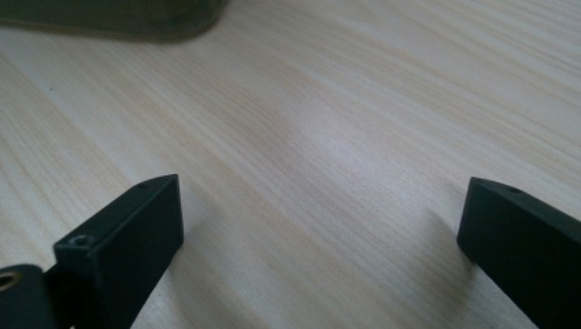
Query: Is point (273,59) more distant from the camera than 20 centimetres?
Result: no
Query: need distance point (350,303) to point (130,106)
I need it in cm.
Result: 11.2
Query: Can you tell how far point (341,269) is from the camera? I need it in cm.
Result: 9.4
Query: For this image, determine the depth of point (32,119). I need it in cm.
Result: 12.0
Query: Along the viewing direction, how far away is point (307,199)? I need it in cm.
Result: 10.5
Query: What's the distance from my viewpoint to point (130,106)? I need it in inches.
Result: 4.8
